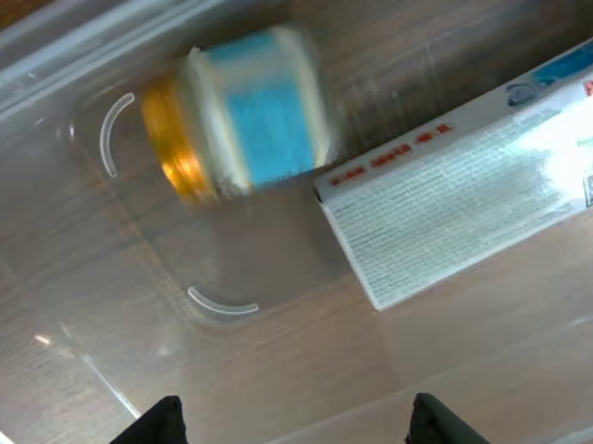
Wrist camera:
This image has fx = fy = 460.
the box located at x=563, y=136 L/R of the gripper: right
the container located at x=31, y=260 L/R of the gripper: left
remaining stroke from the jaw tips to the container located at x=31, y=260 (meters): 0.094
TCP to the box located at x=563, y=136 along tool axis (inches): 3.2
